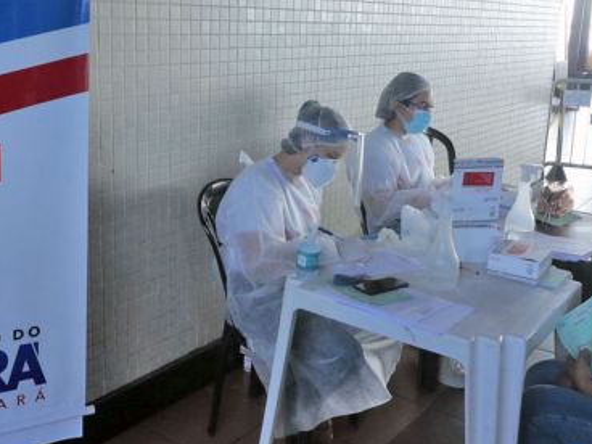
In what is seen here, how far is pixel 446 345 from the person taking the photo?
1808 millimetres

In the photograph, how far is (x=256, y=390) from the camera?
2899mm

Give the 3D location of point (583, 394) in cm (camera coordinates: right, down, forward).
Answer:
(71, 43, 188)

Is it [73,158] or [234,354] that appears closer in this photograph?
[73,158]

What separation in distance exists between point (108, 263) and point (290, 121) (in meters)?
1.11

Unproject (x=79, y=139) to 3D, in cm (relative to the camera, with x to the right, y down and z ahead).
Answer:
(-58, -22, 187)

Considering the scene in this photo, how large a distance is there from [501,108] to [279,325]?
3.83 meters

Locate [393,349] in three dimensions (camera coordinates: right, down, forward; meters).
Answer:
(0.33, 0.45, 2.58)

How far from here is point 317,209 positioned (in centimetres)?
265

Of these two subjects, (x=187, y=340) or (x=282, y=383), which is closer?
(x=282, y=383)

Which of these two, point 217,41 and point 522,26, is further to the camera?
point 522,26

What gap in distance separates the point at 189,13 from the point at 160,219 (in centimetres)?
75

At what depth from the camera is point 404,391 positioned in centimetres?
304

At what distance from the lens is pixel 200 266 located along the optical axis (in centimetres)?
284

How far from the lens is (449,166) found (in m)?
4.44

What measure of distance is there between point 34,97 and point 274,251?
909 mm

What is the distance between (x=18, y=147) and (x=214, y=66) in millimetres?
1085

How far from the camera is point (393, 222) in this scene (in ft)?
10.6

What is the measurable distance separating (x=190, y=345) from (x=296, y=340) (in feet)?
2.46

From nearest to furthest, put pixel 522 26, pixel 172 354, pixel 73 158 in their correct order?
pixel 73 158, pixel 172 354, pixel 522 26

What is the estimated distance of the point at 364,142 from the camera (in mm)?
3269

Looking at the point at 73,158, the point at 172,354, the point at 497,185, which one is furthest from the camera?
the point at 172,354

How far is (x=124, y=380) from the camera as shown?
2.60 meters
